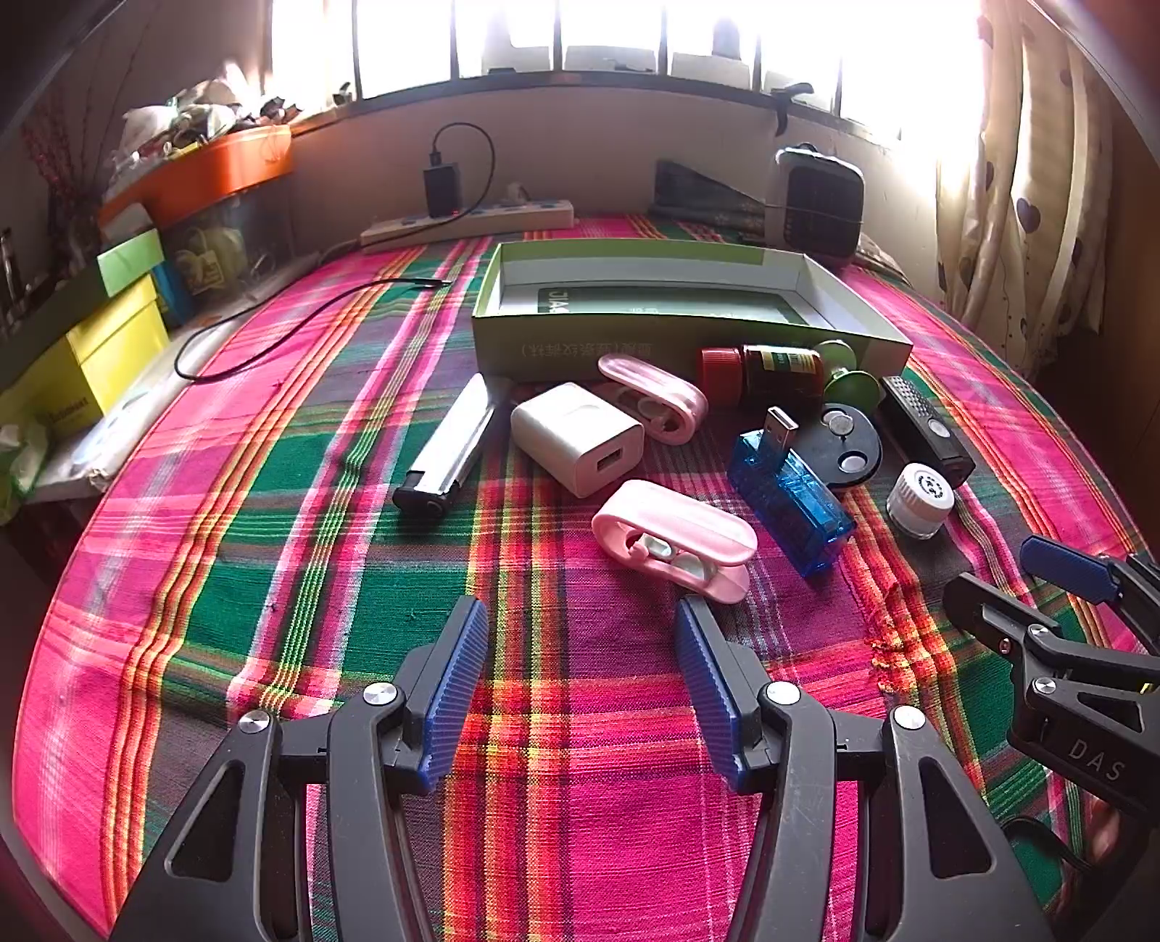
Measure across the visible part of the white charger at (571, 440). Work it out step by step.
True size ≈ 3.4 cm
Edges: (546, 470), (606, 401)
Size in the image = sqrt((606 - 546)^2 + (470 - 401)^2) = 91 px
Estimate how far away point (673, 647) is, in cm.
11.9
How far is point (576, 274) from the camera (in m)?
0.299
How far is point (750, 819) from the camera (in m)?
0.083
